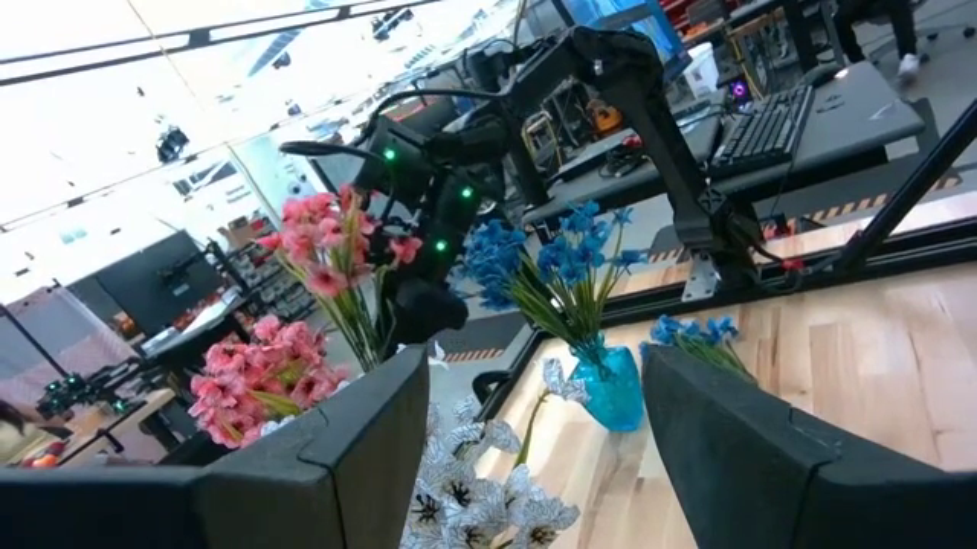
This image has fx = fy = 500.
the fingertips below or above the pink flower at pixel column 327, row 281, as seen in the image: Below.
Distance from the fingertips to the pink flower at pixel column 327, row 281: 33.5 cm.
